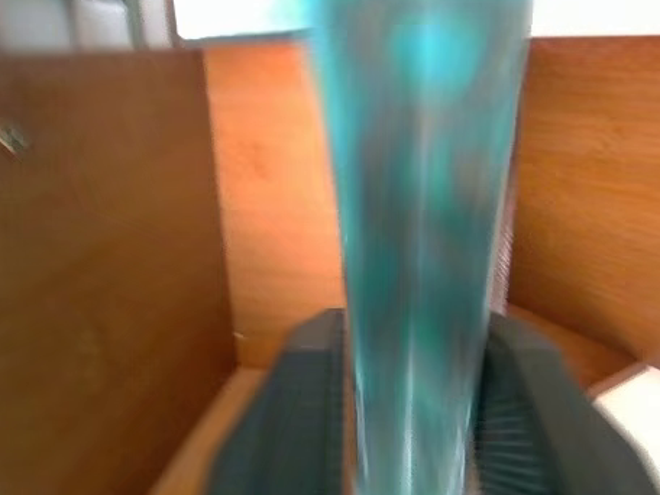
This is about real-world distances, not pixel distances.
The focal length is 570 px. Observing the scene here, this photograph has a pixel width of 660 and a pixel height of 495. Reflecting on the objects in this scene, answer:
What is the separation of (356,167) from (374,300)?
1.8 centimetres

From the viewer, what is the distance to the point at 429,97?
64mm

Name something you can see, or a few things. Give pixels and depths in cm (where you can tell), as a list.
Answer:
- book [420, 148]: 6.6 cm
- wooden bookshelf [58, 294]

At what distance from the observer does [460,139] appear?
6.6cm

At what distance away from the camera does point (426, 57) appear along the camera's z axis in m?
0.063

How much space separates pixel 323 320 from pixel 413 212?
26mm

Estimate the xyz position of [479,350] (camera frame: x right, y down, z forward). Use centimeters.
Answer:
(2.1, 1.4, 7.8)

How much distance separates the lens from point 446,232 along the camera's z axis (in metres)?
0.069

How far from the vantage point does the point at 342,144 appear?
0.066 metres

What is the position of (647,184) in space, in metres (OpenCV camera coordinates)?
(0.164, -0.033, 0.289)

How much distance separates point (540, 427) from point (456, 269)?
21mm

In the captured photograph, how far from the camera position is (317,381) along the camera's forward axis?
0.071m

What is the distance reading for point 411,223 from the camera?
2.71 inches

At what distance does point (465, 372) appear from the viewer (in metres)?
0.078
